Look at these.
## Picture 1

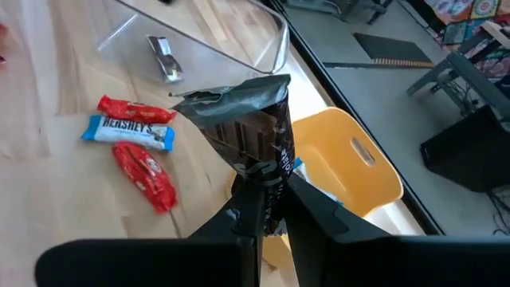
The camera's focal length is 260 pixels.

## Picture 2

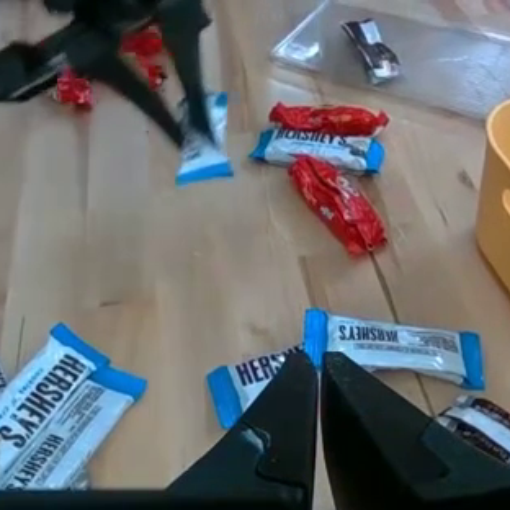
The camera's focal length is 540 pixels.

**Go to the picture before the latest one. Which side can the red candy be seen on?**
Left.

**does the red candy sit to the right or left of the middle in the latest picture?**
Right.

